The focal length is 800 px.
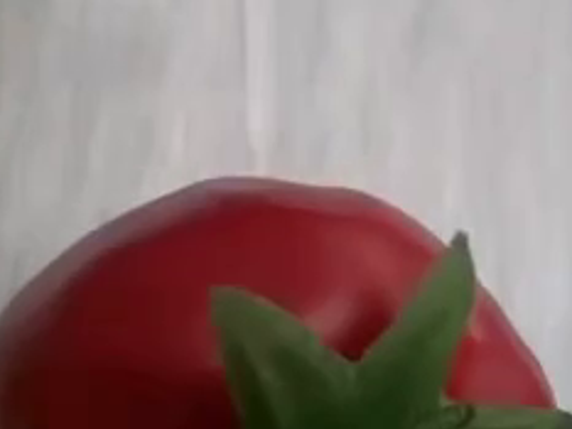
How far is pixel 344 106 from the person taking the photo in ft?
0.491

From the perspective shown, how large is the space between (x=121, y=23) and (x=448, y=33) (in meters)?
0.062

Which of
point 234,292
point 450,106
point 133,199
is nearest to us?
point 234,292

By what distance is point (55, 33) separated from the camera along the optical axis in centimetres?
13.8

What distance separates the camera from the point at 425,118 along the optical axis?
154mm

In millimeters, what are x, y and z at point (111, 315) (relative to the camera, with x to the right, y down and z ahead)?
(-17, 10, 76)

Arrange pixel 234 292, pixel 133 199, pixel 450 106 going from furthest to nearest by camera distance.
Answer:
pixel 450 106 > pixel 133 199 > pixel 234 292

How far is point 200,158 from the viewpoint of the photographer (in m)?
0.139

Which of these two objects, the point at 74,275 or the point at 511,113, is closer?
the point at 74,275

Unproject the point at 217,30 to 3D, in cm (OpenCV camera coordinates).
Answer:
(-1.3, -3.3, 14.7)

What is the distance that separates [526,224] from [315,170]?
0.041 meters

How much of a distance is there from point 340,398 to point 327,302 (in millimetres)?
11

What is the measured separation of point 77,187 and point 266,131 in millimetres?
35

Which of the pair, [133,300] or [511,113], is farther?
[511,113]

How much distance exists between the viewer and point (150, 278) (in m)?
0.077

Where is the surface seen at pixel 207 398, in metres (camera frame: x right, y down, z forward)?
(-0.007, 0.017, 0.071)

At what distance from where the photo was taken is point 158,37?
143mm

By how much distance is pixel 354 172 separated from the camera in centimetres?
14.7

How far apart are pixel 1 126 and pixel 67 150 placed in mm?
12

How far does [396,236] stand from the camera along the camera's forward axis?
0.281ft

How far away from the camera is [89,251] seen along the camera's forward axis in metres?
0.083

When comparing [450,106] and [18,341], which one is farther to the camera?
[450,106]
